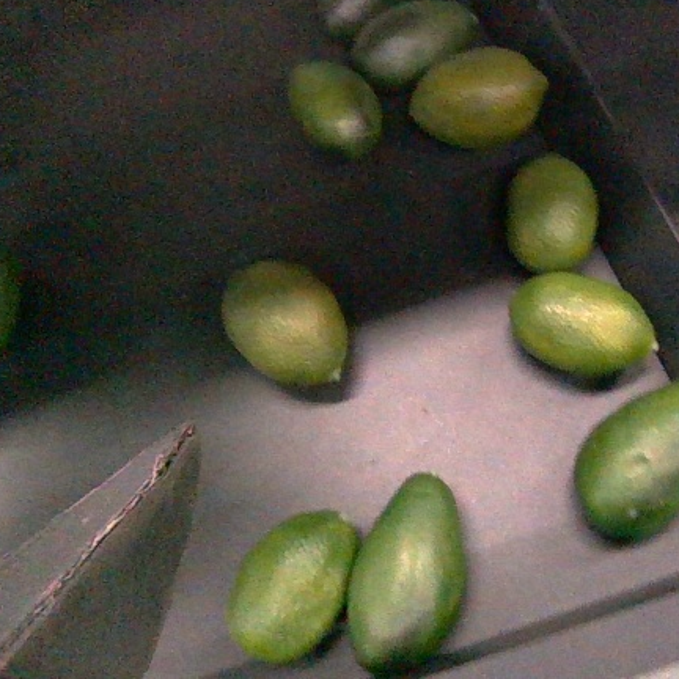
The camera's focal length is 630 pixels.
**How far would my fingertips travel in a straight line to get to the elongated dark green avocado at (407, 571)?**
roughly 215 millimetres

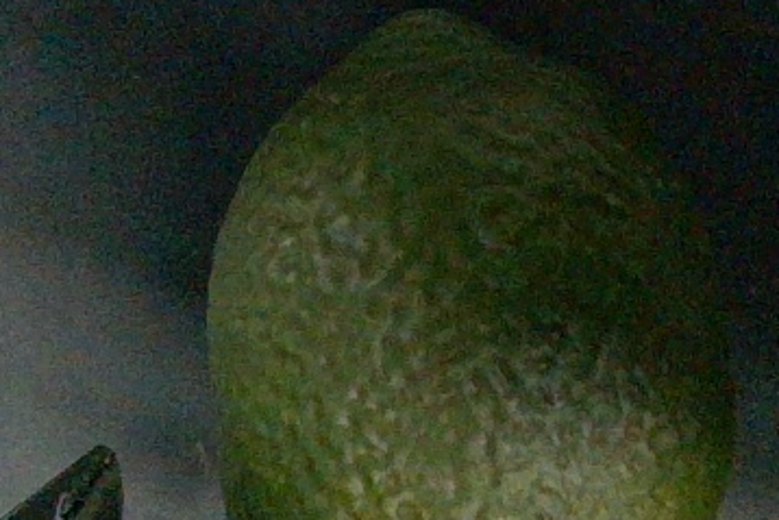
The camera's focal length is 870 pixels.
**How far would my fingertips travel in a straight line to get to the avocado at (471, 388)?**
roughly 26 millimetres

